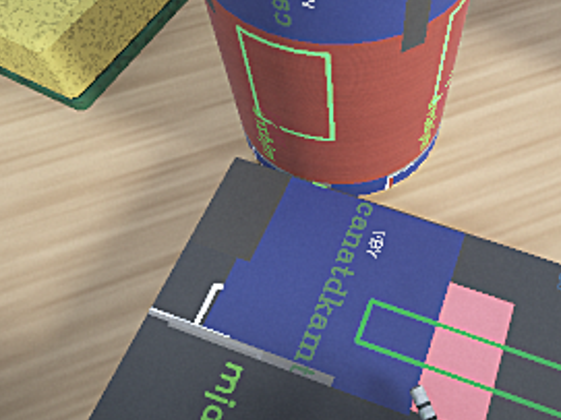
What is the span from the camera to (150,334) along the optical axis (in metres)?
0.15

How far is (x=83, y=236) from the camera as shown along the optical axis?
182 millimetres

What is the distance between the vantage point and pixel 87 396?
15.9 centimetres

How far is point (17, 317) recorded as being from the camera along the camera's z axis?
6.78 inches

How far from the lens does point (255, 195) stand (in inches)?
6.46

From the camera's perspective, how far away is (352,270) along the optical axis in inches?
5.90

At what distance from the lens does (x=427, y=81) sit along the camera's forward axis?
0.13m

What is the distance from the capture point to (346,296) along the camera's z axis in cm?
14.7
